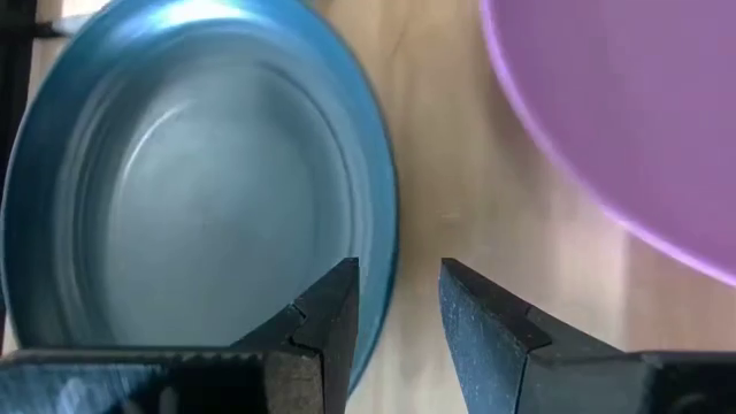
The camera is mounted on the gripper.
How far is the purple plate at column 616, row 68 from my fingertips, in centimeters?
about 9.3 centimeters
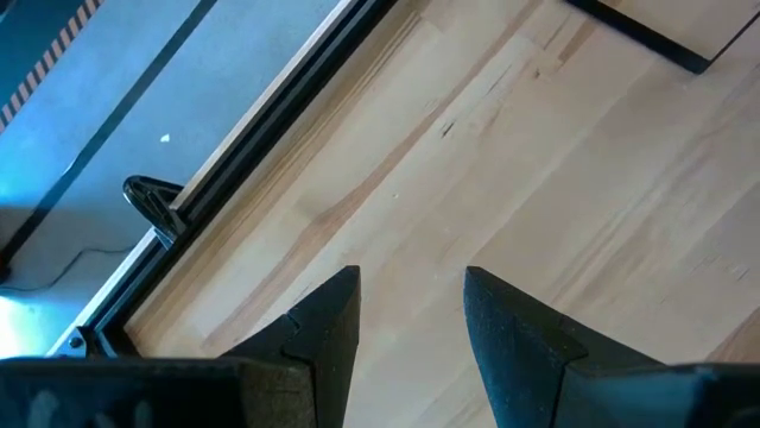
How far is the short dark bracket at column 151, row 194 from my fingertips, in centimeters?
about 30.0 centimeters
